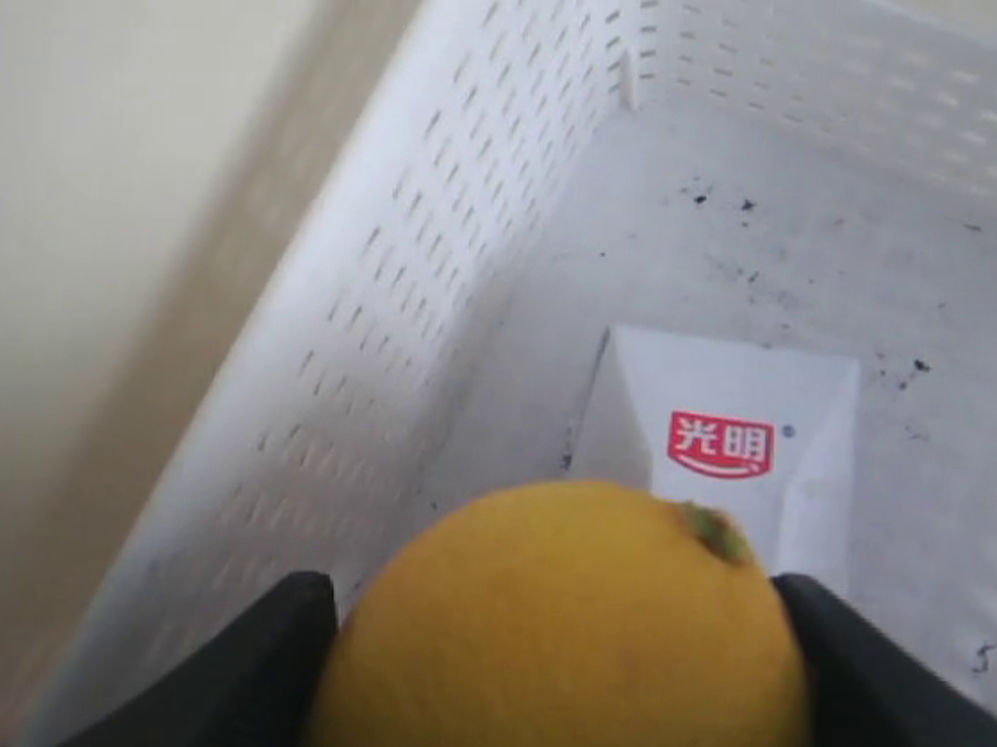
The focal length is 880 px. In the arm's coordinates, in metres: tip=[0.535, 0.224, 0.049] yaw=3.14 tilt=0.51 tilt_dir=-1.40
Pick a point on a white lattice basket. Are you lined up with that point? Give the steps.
White lattice basket: pixel (830, 177)
Going straight down, the gripper lands at: (555, 639)
Gap right in the picture ≈ 0.057 m
Gap up in the picture ≈ 0.094 m
Picture right, in the arm's axes = (cos(yaw), sin(yaw)) = (cos(3.14), sin(3.14)) = (-1.000, 0.002)
Picture up, in the arm's axes = (-sin(yaw), cos(yaw)) = (-0.002, -1.000)
Move = gap right * picture right + gap up * picture up = 0.057 * (-1.000, 0.002) + 0.094 * (-0.002, -1.000) = (-0.057, -0.094) m
Goal = tip + move = (0.535, 0.224) + (-0.057, -0.094) = (0.478, 0.130) m
Distance to move = sqrt((-0.057)^2 + (-0.094)^2) = 0.110 m
Lined up (within 0.02 m)? 0.110 >= 0.02, so no
